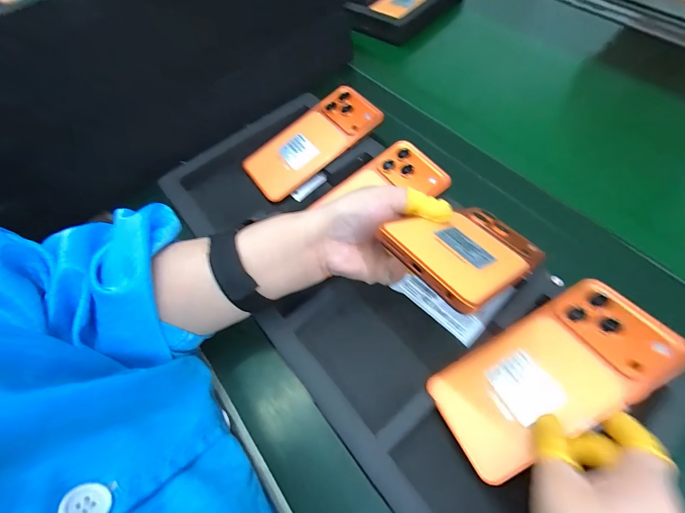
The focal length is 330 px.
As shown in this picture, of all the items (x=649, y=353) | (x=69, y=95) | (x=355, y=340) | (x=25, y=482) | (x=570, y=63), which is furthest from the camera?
(x=570, y=63)

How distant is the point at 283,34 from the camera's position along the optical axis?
416mm

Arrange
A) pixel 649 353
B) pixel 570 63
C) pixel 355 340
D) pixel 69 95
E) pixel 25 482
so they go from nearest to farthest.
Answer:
pixel 25 482 → pixel 649 353 → pixel 355 340 → pixel 69 95 → pixel 570 63

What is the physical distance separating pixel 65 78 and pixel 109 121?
0.051 m

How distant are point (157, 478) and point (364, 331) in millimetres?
176

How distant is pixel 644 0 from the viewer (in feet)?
1.726

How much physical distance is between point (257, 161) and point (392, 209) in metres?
0.226

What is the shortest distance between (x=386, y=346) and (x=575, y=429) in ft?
0.473

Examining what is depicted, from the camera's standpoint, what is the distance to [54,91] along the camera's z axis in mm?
348

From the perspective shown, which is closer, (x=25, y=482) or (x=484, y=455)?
(x=25, y=482)

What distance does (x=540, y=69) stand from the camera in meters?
0.661

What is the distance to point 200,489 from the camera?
19.1 centimetres

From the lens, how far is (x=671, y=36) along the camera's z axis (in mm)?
519

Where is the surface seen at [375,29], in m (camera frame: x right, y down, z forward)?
(0.057, -0.384, 0.547)

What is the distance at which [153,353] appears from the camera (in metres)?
0.243

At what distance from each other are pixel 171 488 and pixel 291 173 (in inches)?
11.83

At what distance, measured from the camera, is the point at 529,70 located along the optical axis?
26.32 inches

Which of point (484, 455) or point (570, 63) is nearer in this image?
point (484, 455)

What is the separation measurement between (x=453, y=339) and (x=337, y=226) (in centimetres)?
15.0

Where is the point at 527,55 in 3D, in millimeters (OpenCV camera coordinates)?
(373, -403, 641)

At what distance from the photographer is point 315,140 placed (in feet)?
1.272

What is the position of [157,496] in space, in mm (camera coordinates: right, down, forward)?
(-96, 125, 180)

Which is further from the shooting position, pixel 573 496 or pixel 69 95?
pixel 69 95
